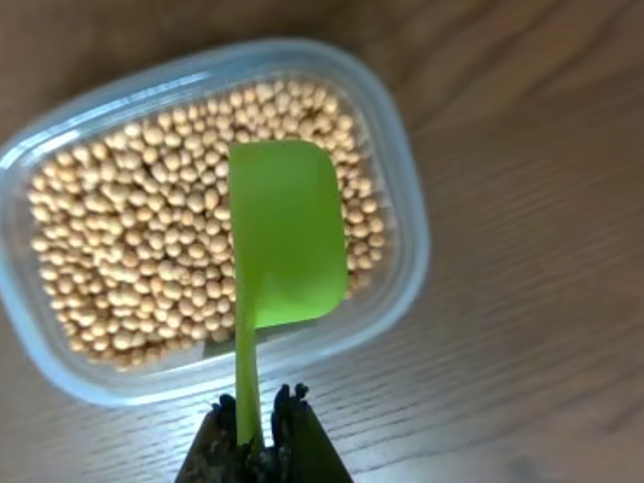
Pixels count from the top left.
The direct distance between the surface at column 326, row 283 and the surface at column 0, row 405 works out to 10.1 in.
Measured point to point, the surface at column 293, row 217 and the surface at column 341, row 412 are 8.2 in apart.
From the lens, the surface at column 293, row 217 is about 4.6 in away.
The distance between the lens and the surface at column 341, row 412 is 11.9 in.
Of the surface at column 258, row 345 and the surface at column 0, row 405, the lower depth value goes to the surface at column 258, row 345.
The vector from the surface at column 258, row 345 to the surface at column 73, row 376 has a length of 3.0 in.
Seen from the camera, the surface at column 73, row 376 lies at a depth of 8.3 in.
